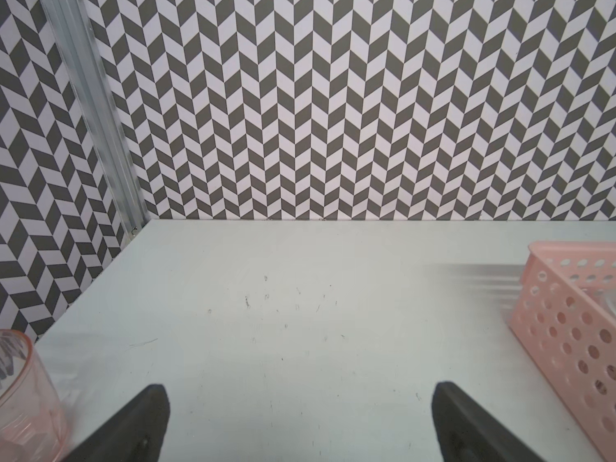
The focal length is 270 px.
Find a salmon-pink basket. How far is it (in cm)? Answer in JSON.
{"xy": [598, 366], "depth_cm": 18.2}
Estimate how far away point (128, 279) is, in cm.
34.5
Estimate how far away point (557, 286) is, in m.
0.217
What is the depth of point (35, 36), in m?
0.318
